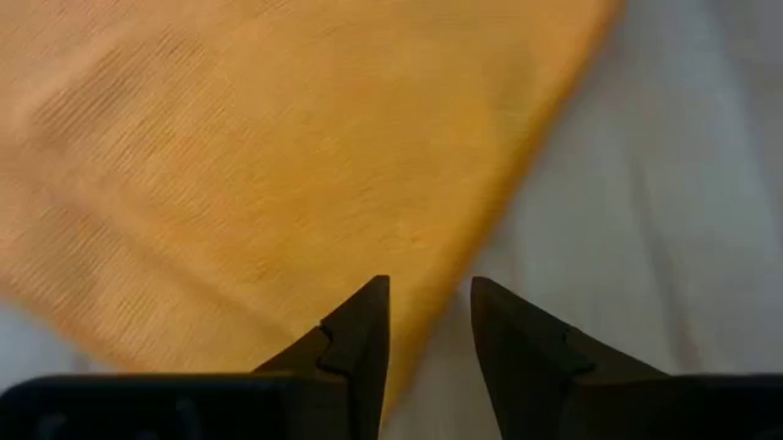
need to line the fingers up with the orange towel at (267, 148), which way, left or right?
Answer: Left.
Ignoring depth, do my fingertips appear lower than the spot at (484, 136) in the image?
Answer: Yes.
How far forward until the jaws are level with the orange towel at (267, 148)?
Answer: Approx. 4.4 cm.
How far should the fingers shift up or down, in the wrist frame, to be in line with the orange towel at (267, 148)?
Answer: 3.3 cm up.
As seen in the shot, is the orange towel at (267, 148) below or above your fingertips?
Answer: Above.
